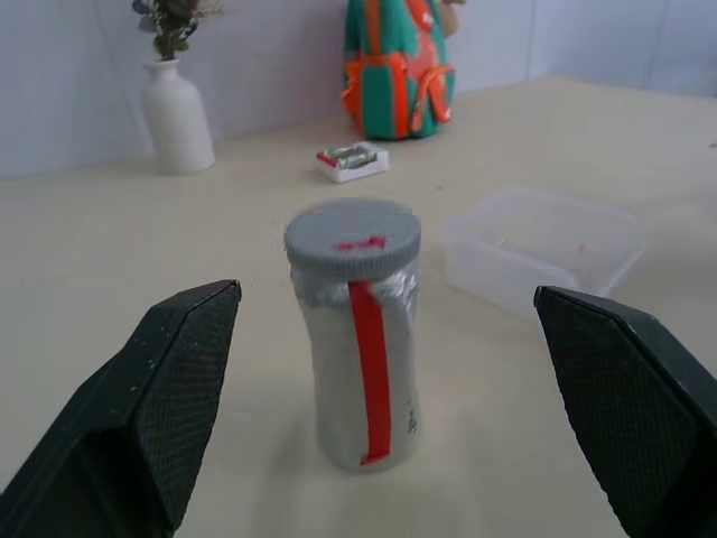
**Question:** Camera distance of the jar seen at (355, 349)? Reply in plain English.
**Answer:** It's about 0.166 metres away.

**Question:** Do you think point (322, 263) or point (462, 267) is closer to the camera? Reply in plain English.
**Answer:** Point (322, 263) is the nearer one.

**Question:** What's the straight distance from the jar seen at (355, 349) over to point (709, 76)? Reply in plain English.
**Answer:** Around 1.228 metres.

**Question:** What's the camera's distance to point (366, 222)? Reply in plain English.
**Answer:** Estimated at 0.168 metres.

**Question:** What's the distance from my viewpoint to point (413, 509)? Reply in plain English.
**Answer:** Approximately 0.184 metres.

